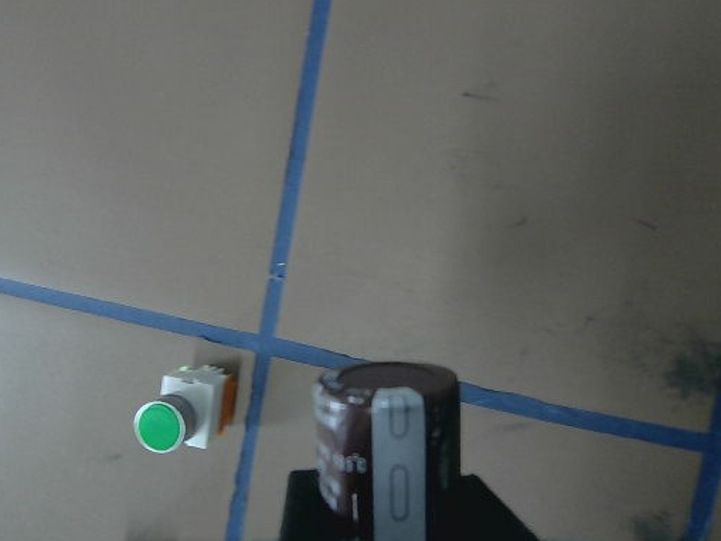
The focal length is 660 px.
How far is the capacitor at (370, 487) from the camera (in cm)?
12.9
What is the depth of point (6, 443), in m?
0.431
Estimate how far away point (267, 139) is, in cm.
37.3
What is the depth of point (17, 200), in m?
0.417
